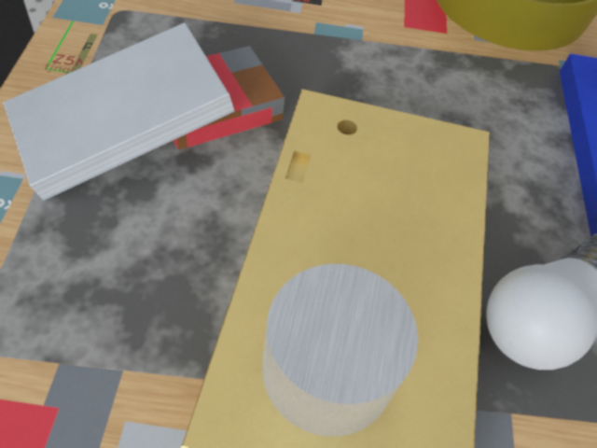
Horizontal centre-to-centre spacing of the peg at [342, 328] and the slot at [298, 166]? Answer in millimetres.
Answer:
102 millimetres
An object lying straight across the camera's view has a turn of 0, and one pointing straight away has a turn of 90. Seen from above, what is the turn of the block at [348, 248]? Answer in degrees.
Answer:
77 deg
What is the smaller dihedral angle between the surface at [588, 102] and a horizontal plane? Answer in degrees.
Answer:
0 deg
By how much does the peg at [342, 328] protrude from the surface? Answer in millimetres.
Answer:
35 millimetres
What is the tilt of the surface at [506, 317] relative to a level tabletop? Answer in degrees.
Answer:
67 deg
